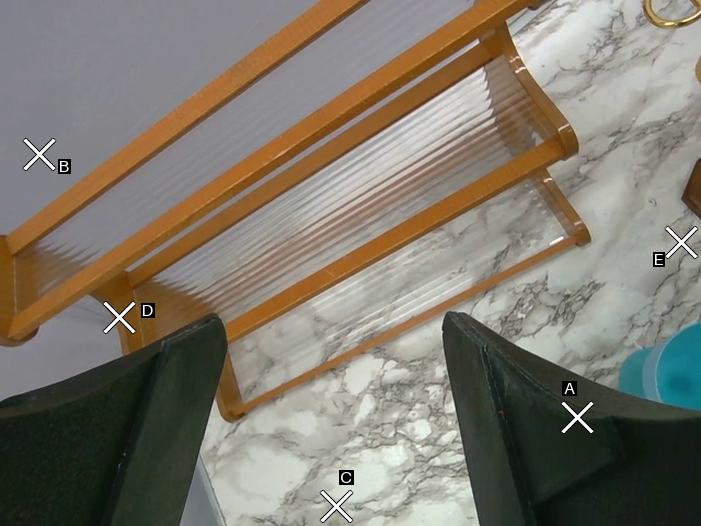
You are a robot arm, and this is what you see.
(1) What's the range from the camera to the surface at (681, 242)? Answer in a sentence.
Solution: From the look of it, the surface at (681, 242) is 44.0 cm from the camera.
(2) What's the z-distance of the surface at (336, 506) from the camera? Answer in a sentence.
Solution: Looking through the camera, the surface at (336, 506) is about 50.7 cm away.
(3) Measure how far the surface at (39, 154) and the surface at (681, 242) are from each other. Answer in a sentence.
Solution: The distance from the surface at (39, 154) to the surface at (681, 242) is 66.3 cm.
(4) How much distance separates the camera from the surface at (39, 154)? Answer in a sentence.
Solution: The distance between the lens and the surface at (39, 154) is 42.8 cm.
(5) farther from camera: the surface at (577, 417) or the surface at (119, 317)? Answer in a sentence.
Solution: Comparing the surface at (119, 317) and the surface at (577, 417), the more distant object is the surface at (119, 317).
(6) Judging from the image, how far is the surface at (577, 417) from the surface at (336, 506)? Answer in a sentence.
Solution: In the real scene, the surface at (577, 417) and the surface at (336, 506) are separated by 51.8 cm, point to point.
